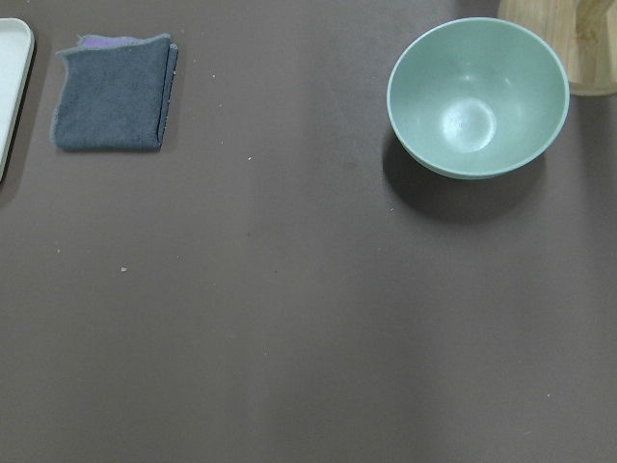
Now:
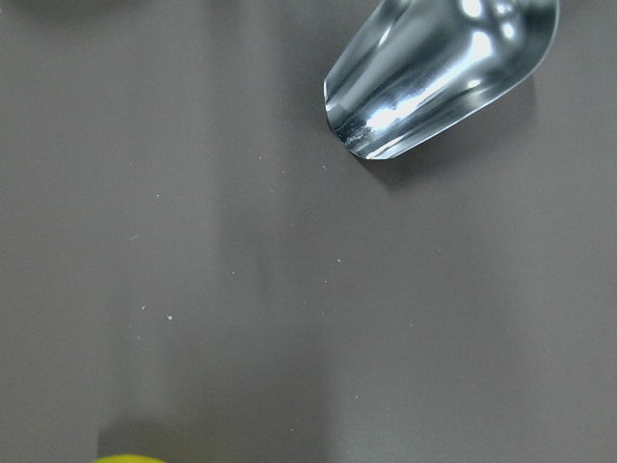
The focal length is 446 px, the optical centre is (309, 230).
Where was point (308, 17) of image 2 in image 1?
out of view
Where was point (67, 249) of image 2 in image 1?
[465, 436]
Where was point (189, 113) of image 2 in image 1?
[580, 321]
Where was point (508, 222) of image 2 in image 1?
out of view
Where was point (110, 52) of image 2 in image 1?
[499, 257]
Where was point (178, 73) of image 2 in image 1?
[567, 283]
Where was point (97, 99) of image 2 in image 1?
[489, 299]
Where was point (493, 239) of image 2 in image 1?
out of view
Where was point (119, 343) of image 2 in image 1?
out of view
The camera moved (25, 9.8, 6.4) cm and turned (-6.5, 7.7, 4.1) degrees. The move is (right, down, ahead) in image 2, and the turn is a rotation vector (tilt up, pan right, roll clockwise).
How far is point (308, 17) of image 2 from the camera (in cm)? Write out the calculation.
In image 1: out of view, so can't triangulate
Depth ~ 31.3 cm
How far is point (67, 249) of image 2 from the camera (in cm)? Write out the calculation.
In image 1: (465, 436)
Lens distortion: small
Without the rotation = (465, 436) rotated by (6.5, -7.7, -4.1) degrees = (407, 363)
Shift in x = 407 - 67 = 340 px
Pixels from centre = 407 - 309 = 98 px
Depth = (focal length * move right - pixels from centre * move ahead) / shift = (446 * 25 - 98 * 6.4) / 340 = (11150 - 627.2) / 340 = 10522.8 / 340 = 30.9 cm
